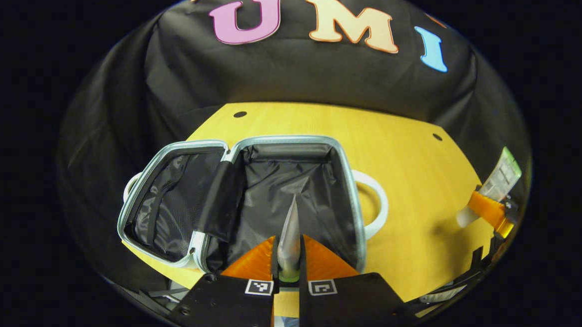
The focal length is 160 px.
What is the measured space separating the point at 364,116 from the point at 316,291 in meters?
0.671

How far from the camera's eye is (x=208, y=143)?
35.5 cm

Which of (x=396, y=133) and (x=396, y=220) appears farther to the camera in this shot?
(x=396, y=133)

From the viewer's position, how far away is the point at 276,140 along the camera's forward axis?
0.350m

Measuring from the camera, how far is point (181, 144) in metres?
0.356

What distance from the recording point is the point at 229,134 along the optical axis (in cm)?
49.7

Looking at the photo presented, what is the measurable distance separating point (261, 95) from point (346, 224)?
25.39 inches

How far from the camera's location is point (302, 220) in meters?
0.266

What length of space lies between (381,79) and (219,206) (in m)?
0.700

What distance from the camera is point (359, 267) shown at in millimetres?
145

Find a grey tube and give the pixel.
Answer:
[289,235]

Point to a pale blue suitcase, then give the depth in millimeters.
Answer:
[354, 188], 237 millimeters

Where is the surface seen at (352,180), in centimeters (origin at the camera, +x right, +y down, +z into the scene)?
(10.1, 3.2, 25.0)

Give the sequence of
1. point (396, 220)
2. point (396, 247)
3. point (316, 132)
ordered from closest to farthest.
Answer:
point (396, 247), point (396, 220), point (316, 132)

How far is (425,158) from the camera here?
0.392 m

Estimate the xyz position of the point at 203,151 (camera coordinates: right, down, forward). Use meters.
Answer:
(-0.219, -0.038, 0.360)

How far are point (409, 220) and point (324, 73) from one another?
599 mm

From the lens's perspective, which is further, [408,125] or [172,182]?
[408,125]

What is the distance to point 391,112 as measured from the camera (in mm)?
589
